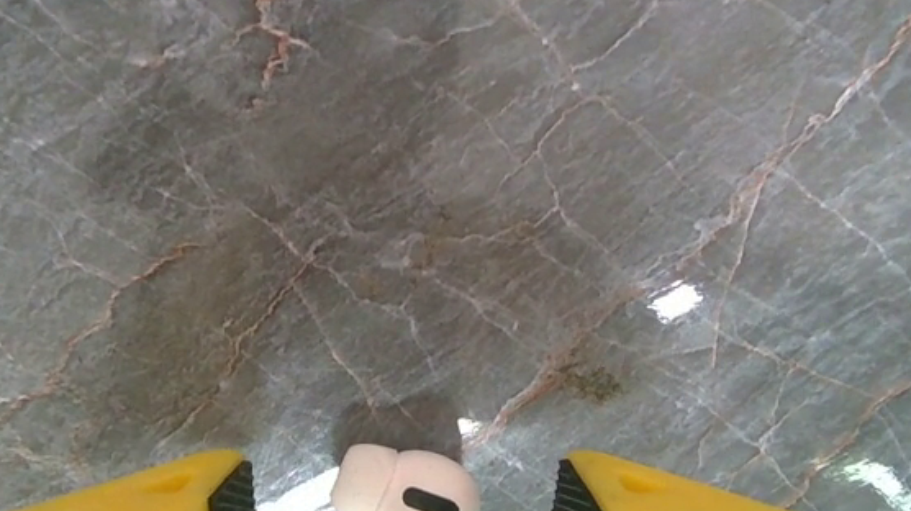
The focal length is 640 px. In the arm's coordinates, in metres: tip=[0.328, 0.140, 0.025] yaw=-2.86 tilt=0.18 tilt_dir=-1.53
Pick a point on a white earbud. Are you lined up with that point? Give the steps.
White earbud: pixel (416, 497)
Where the gripper would land: (405, 476)
Error right in the picture ≈ 0.001 m
Error up in the picture ≈ -0.002 m
Picture right, in the arm's axes = (cos(yaw), sin(yaw)) = (cos(-2.86), sin(-2.86)) = (-0.961, -0.278)
Picture up, in the arm's axes = (-sin(yaw), cos(yaw)) = (0.278, -0.961)
Move = error right × picture right + error up × picture up = 0.001 × (-0.961, -0.278) + (-0.002) × (0.278, -0.961) = (-0.002, 0.002) m
New position = tip + move = (0.328, 0.140) + (-0.002, 0.002) = (0.326, 0.142) m
Length of the move = √((-0.002)² + 0.002²) = 0.003 m
Lined up (within 0.02 m)? 0.003 < 0.02, so yes
